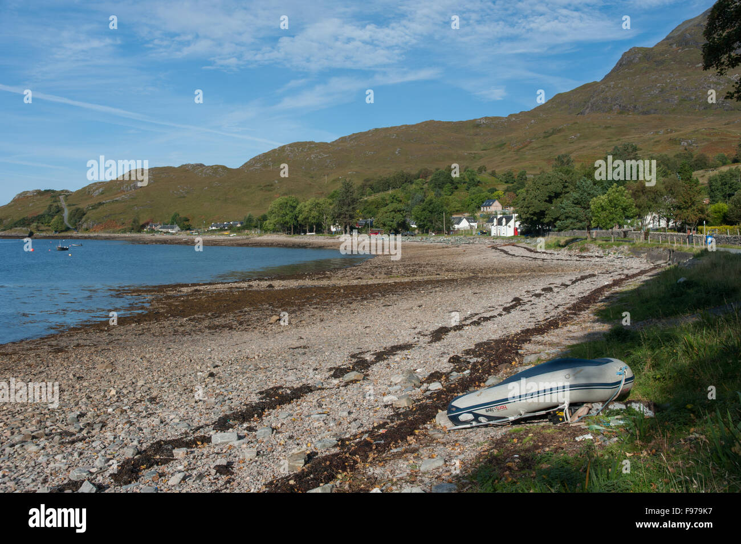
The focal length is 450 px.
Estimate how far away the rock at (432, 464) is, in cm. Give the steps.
Opposite edges: (419, 467), (444, 462)
Real size ≈ 39.0 cm
Size in the image = √((444 − 419)² + (467 − 462)²) = 25 px
Depth = focal length × real size ÷ size in the image = 450 × 39.0 ÷ 25 = 702.0 cm
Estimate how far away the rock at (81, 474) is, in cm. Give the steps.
Opposite edges: (69, 474), (91, 468)
Real size ≈ 39.9 cm
Size in the image = √((91 − 69)² + (474 − 468)²) = 23 px
Depth = focal length × real size ÷ size in the image = 450 × 39.9 ÷ 23 = 780.7 cm
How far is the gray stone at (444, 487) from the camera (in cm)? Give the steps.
Opposite edges: (431, 488), (457, 487)
Real size ≈ 34.7 cm
Size in the image = √((457 − 431)² + (488 − 487)²) = 26 px
Depth = focal length × real size ÷ size in the image = 450 × 34.7 ÷ 26 = 600.6 cm
